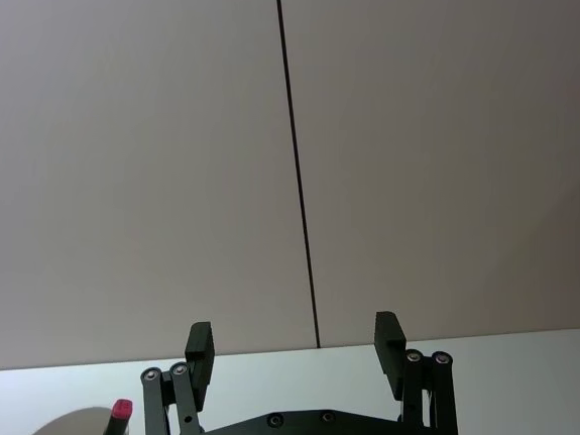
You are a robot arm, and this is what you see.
At what distance from the camera does the spot at (44, 232) appear, in meters? Leave out the unit. -> 0.493
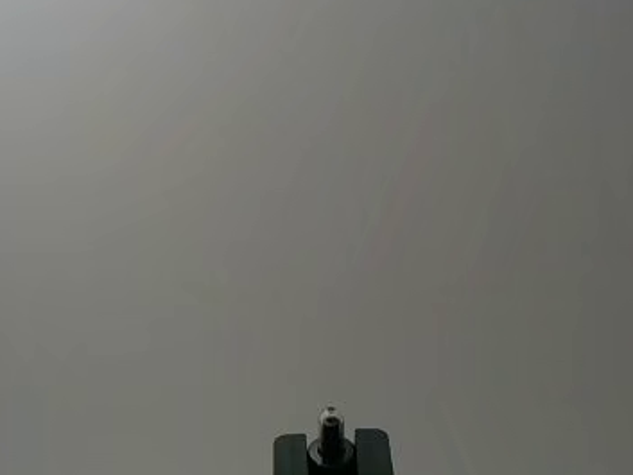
At what distance from the camera does the spot at (416, 160) appear, in meters? Leave out the unit. -> 0.451
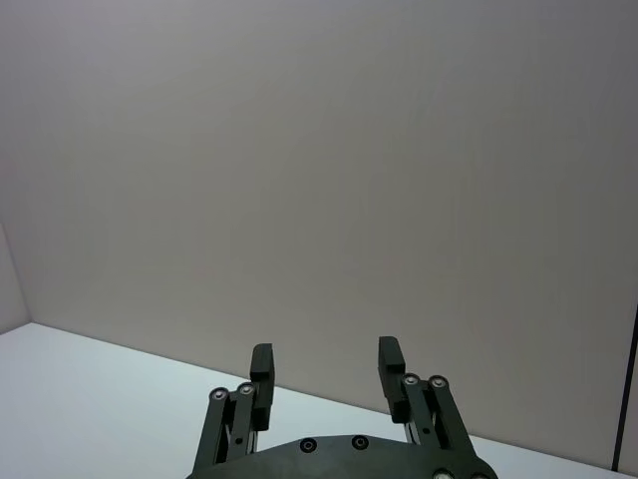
At what distance from the camera does the spot at (374, 315) appear, in meters? Leave out the unit. -> 0.447
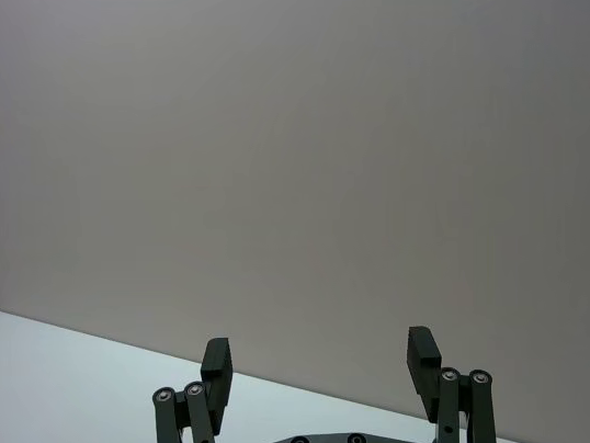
At what distance from the camera does the spot at (554, 29) appear, in meters? Leave out the unit. -> 0.306
